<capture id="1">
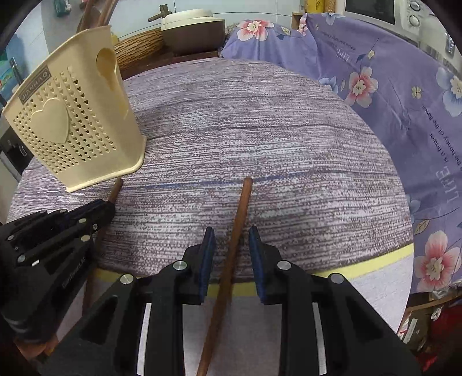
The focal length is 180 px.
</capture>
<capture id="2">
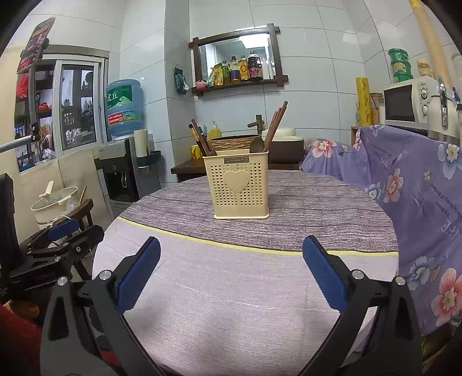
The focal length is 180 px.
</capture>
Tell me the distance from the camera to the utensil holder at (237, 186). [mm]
388
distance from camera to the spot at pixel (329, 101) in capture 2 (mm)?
1095
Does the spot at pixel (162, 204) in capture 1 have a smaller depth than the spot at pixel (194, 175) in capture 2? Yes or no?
Yes
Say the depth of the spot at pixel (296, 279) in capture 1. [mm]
67
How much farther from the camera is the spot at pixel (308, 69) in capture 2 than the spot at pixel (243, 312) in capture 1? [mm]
954
